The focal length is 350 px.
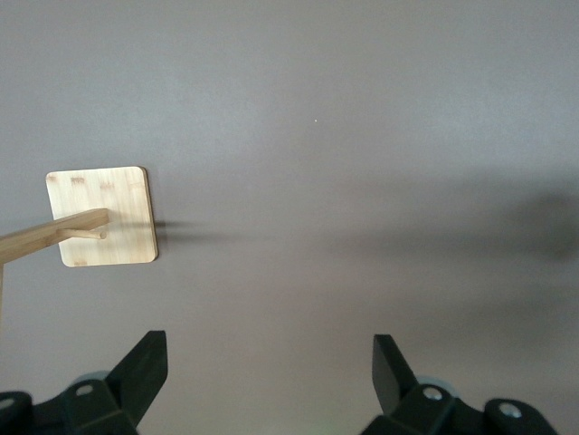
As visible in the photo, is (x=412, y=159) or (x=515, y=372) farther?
(x=515, y=372)

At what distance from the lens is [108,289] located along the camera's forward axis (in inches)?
24.11

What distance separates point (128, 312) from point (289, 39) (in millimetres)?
531

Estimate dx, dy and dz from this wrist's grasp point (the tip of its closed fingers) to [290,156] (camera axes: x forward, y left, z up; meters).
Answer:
(0.402, -0.008, 0.167)

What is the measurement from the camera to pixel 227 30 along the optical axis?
1.736ft

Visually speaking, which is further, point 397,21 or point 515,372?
point 515,372

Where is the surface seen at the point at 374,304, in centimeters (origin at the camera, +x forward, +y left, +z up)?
(61.5, -14.5, -14.6)

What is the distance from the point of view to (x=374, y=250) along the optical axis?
596 millimetres

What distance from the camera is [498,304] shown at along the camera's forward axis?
2.013ft

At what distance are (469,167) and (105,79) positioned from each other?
59.6cm

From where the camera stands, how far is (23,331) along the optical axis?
0.629 m

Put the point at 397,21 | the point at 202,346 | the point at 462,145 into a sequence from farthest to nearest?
the point at 202,346 → the point at 462,145 → the point at 397,21

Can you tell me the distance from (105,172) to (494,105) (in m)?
0.629

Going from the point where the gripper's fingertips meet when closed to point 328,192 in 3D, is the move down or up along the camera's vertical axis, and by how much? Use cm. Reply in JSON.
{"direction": "up", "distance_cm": 10.9}

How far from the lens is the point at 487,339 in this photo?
2.056 feet

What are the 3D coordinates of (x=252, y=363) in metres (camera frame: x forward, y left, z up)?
(0.639, 0.072, -0.260)

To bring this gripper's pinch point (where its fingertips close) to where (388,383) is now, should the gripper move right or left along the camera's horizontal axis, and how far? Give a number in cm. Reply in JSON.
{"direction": "right", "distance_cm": 4.5}

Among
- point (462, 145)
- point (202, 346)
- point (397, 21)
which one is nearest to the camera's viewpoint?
point (397, 21)

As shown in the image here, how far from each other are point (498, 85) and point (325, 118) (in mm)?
274

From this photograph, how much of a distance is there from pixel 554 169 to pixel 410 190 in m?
0.236

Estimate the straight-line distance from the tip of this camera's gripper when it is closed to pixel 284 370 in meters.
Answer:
0.521

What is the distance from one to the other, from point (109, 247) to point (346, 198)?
0.405 meters

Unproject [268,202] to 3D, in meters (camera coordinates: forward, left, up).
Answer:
(0.581, 0.040, 0.031)

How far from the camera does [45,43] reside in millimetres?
534

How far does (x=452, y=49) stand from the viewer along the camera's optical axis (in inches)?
20.97

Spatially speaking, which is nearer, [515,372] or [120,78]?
[120,78]

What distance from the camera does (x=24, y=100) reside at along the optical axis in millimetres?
550
